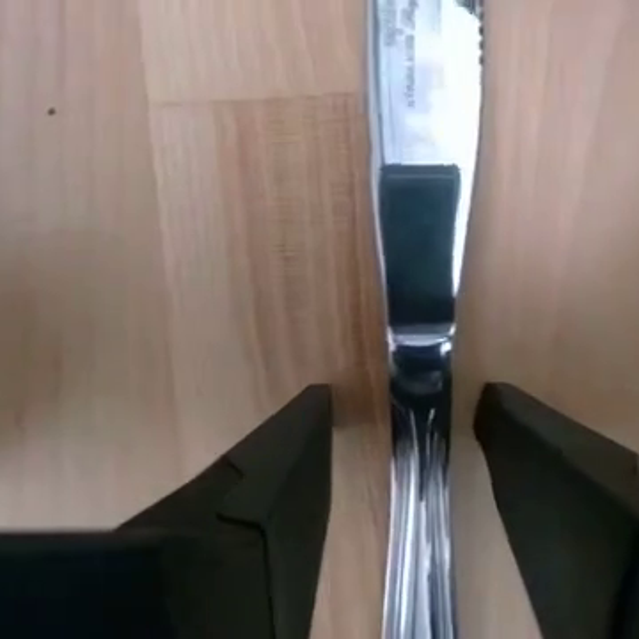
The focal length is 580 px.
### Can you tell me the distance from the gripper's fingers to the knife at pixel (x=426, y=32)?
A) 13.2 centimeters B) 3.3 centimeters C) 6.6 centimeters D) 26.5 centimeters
C

